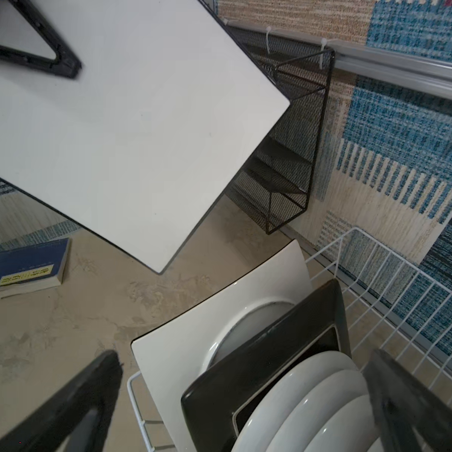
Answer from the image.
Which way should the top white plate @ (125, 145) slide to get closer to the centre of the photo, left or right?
right
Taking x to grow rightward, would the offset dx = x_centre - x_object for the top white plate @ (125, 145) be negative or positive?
positive
